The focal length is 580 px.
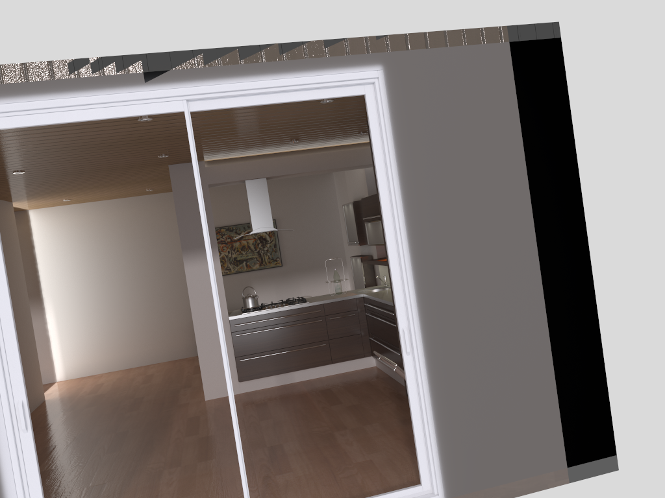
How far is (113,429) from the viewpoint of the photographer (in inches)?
234

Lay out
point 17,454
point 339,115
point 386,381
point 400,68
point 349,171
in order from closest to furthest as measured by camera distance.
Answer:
1. point 17,454
2. point 400,68
3. point 339,115
4. point 386,381
5. point 349,171

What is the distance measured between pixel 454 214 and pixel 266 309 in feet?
11.9

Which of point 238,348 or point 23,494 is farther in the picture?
point 238,348

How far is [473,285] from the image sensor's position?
3510mm

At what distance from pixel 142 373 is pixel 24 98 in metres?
6.38

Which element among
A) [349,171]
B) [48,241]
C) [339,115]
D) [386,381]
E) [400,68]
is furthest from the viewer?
[48,241]

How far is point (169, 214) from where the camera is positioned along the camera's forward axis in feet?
30.5

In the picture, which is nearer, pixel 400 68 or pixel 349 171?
pixel 400 68

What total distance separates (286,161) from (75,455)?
3.74 m

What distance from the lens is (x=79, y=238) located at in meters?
9.01

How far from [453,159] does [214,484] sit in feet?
9.36

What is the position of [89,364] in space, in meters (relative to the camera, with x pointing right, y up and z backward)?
(-3.81, -1.81, -9.05)

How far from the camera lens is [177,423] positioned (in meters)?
5.84

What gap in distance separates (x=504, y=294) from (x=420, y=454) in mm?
1106

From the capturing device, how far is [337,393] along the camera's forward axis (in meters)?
6.07

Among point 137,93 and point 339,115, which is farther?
point 339,115

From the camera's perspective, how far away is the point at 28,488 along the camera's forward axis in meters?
3.01

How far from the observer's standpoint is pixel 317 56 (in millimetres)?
3306

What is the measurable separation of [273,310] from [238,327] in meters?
0.44

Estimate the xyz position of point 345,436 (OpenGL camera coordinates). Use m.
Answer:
(0.11, -1.55, -4.78)

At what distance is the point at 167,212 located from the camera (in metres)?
9.29

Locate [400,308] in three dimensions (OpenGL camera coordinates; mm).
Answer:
(409, -358, -3472)
